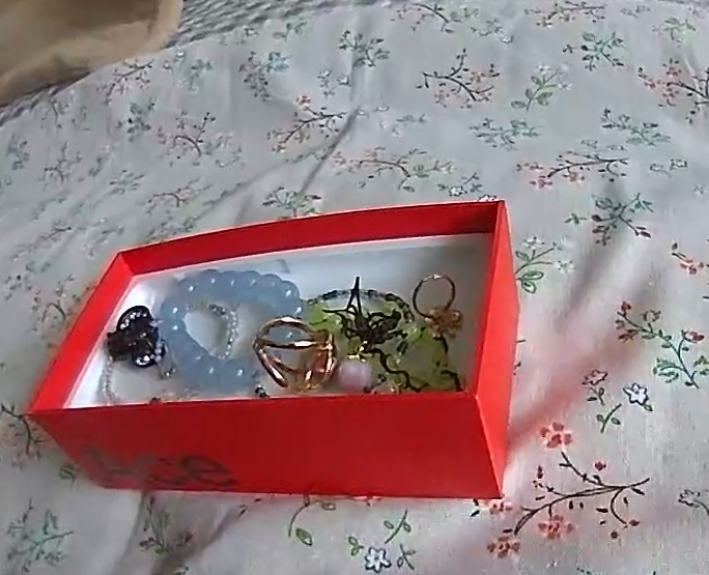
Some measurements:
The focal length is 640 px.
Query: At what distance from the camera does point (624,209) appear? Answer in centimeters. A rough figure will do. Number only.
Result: 29
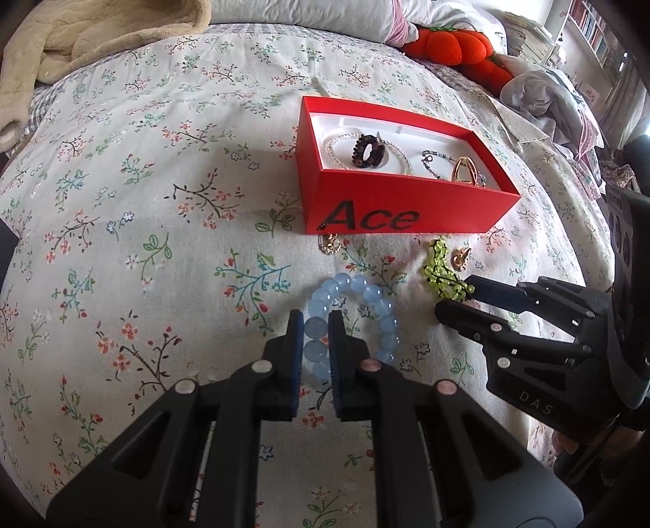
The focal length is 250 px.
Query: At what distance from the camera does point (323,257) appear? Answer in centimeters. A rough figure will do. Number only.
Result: 16
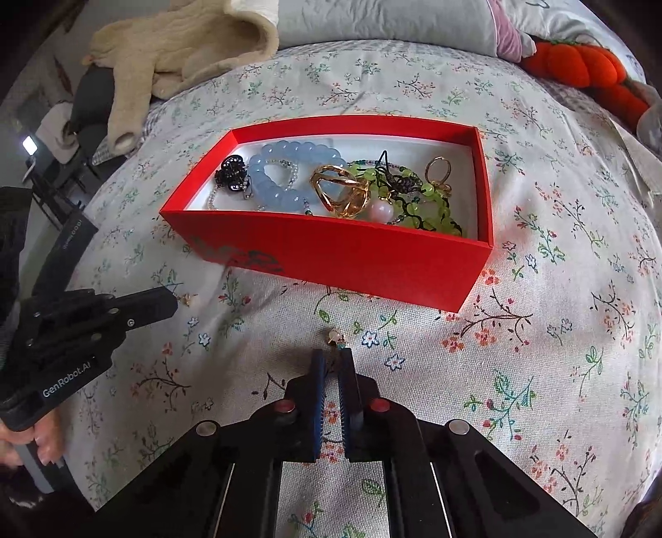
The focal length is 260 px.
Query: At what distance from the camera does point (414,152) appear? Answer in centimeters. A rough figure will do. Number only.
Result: 13
